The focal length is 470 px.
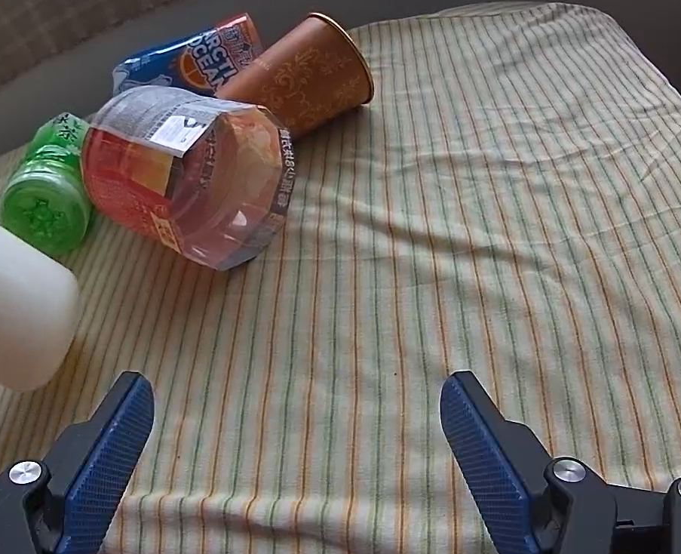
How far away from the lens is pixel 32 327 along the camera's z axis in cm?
17.1

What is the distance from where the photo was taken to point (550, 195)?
8.40 inches

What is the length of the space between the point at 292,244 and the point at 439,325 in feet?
0.291

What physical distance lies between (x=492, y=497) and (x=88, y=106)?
0.632m

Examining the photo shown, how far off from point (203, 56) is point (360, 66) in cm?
13.3

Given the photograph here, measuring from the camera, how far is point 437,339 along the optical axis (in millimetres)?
184

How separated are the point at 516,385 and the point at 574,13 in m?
0.344

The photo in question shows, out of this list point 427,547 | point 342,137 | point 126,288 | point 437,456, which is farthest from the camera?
point 342,137

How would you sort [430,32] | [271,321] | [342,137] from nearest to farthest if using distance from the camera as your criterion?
1. [271,321]
2. [342,137]
3. [430,32]

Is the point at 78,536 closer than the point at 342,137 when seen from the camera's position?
Yes

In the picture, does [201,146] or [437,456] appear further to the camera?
[201,146]

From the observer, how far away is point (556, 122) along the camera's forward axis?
0.246 metres

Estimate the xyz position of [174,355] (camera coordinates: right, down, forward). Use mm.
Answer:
(-78, 38, 208)

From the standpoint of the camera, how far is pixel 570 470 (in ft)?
0.239

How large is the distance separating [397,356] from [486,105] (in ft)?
0.579

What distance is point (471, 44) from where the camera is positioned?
1.021 feet

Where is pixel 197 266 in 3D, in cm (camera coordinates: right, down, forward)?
(-7.6, -0.5, 24.2)

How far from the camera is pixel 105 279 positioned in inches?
9.98

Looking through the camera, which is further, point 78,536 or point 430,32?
point 430,32

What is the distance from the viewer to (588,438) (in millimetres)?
141

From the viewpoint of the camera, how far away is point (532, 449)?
8.2 centimetres

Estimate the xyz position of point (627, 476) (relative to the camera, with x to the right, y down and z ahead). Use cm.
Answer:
(10.0, 6.9, 12.8)

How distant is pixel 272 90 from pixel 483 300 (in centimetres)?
16.6
